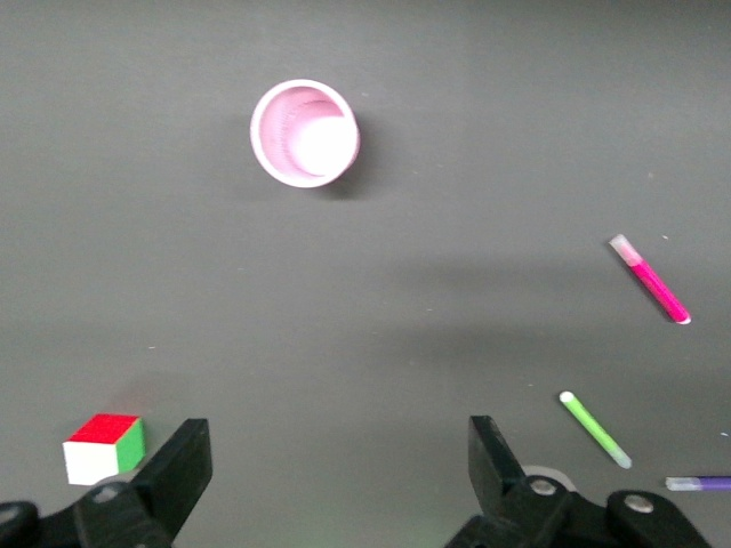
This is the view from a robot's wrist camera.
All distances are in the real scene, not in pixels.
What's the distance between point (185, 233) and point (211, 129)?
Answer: roughly 0.120 m
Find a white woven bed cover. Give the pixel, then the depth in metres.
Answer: no white woven bed cover in view
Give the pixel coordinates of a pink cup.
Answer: (305, 134)
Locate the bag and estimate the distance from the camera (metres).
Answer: not in the image
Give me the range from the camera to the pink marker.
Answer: roughly 0.487 m
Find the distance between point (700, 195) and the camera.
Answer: roughly 0.472 m
